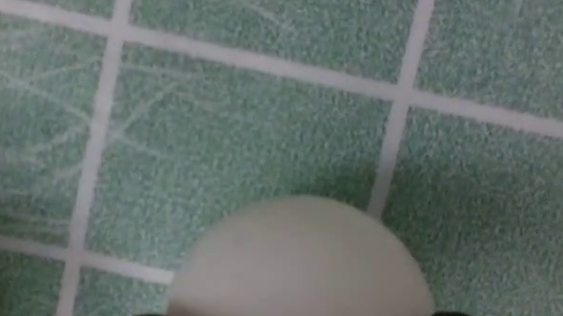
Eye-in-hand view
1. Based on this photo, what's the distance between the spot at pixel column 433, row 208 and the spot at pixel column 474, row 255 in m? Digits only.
0.011
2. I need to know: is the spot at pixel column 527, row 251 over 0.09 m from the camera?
yes
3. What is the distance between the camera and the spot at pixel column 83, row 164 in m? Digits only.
0.146
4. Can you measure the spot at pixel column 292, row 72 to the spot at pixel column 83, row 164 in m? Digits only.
0.039
